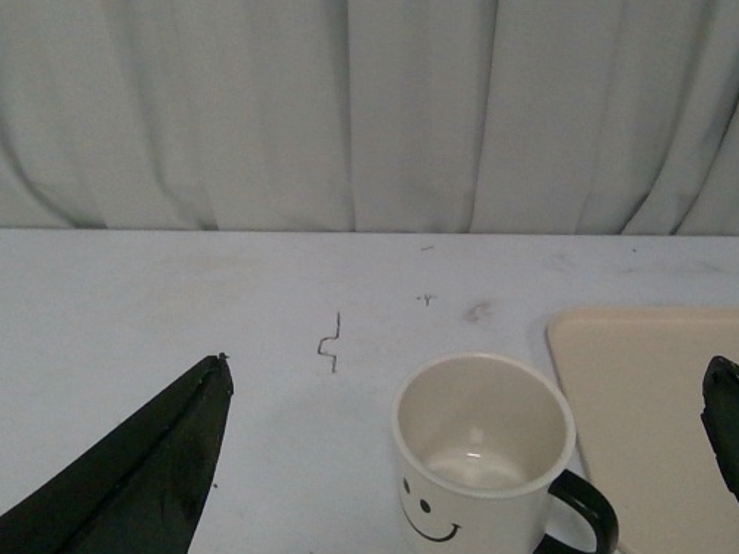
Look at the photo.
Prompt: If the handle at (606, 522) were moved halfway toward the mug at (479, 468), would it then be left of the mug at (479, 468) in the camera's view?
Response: no

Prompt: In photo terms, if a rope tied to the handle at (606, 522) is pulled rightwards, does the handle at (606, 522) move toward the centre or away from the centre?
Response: away from the centre

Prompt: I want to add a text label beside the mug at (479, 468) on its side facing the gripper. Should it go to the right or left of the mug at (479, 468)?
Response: left

